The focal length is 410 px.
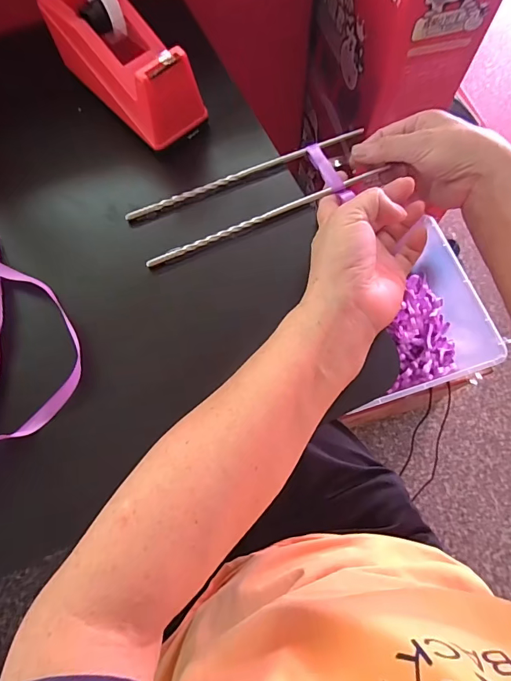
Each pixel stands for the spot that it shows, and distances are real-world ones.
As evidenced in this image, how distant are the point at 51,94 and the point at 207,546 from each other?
0.485m

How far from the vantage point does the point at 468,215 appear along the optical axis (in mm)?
342

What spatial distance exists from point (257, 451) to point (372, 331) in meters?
0.108

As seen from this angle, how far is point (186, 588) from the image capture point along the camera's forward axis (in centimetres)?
22.1

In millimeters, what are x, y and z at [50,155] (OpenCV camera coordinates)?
(-244, -220, 485)

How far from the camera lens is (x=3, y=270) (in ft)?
1.072

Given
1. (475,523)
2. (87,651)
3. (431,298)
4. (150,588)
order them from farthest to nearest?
(475,523), (431,298), (150,588), (87,651)

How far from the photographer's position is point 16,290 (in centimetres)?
33.7

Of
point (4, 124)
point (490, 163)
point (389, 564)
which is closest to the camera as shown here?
point (490, 163)

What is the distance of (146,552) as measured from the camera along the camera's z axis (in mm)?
208

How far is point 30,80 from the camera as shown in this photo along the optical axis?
0.438 metres

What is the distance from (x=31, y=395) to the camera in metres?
0.331

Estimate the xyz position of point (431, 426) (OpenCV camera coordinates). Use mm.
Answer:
(448, 219, 1036)

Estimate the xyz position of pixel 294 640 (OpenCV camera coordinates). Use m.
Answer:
(0.026, 0.203, 0.275)

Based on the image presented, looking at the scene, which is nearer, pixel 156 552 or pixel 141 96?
pixel 156 552

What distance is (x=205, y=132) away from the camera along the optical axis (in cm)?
39.4

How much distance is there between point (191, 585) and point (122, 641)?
4.1 cm

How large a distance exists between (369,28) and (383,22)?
0.031 metres

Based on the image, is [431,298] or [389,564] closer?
[389,564]

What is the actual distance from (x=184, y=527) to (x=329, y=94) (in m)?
0.606

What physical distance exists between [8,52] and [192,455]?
1.538 feet

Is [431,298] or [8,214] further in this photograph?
[431,298]

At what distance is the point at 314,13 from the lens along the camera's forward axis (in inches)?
22.48
